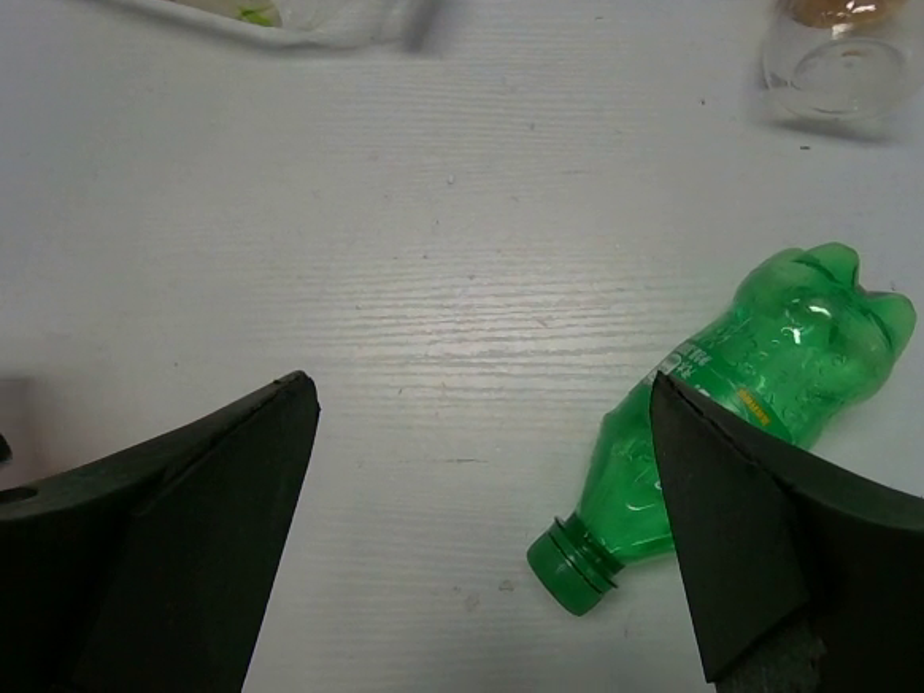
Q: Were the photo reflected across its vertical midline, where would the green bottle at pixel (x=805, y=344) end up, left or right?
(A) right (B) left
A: (B)
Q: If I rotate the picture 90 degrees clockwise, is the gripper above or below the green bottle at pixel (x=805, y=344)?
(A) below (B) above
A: (B)
